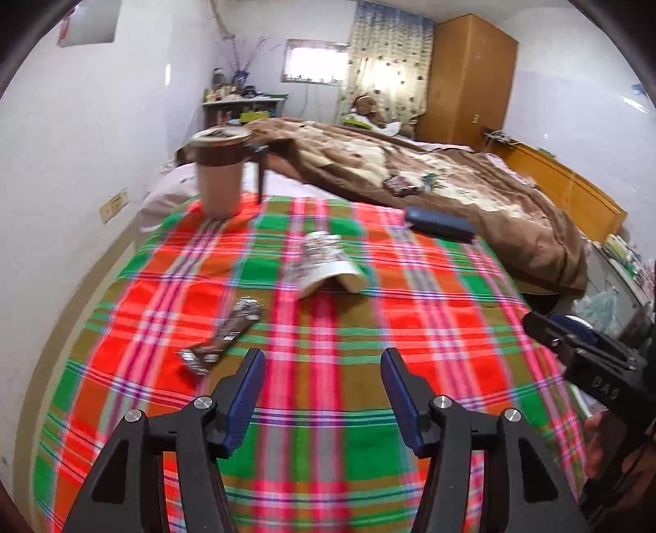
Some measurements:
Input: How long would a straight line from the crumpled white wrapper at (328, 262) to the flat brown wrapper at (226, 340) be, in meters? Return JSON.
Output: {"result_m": 0.118}
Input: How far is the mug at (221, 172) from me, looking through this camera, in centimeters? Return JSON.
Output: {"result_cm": 30.3}
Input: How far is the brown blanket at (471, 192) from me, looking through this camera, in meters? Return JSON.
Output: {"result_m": 0.897}
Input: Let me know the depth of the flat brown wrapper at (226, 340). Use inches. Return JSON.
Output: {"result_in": 7.7}
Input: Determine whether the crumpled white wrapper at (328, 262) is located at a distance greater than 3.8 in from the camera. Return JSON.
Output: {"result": true}
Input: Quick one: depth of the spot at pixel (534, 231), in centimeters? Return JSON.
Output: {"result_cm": 67.8}
